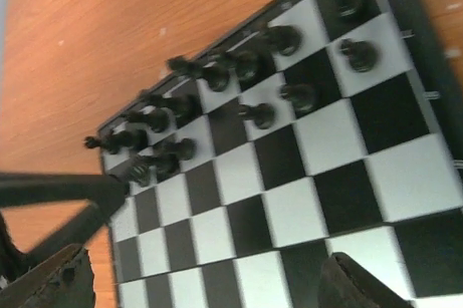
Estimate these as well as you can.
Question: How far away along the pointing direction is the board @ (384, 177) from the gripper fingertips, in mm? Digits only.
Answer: 82

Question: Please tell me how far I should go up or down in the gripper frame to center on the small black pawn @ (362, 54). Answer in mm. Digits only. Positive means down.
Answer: -20

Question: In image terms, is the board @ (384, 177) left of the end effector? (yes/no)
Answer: No.

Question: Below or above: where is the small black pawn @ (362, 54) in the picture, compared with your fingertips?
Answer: Above.

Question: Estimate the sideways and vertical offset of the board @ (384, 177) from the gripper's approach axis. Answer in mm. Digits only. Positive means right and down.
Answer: (80, 29)

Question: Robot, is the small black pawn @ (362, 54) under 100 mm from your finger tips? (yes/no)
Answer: No.

